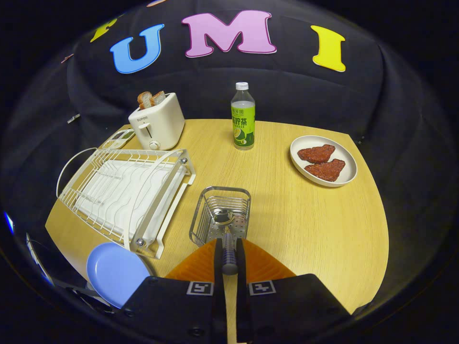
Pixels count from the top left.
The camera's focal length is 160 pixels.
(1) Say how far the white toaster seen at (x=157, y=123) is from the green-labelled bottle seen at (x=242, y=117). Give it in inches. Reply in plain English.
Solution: Roughly 9.3in.
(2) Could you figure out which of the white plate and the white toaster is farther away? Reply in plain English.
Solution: The white toaster sits farther back.
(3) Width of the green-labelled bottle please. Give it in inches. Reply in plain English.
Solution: Somewhere near 2.3in.
